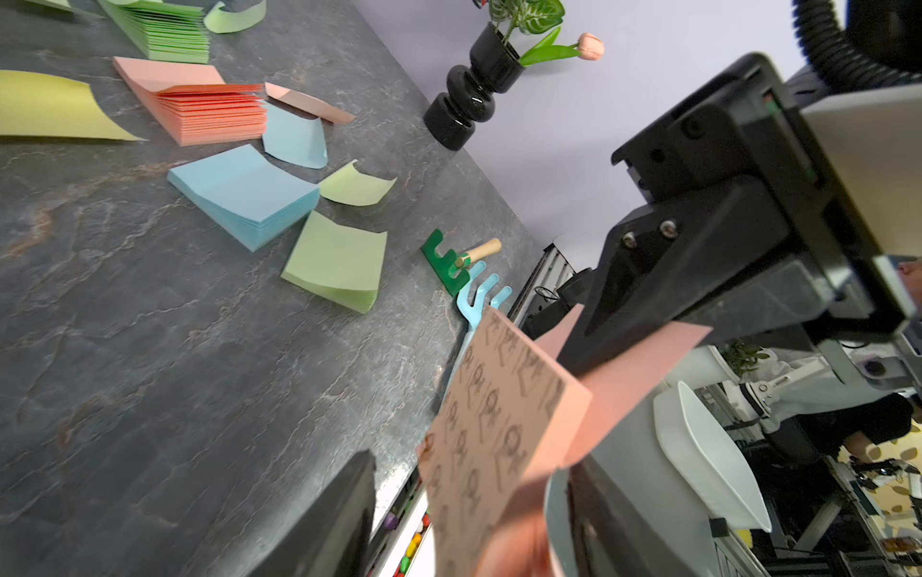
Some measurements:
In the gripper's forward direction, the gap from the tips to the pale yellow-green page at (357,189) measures 12 inches.
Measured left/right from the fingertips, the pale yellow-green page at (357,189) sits 5 inches to the left.
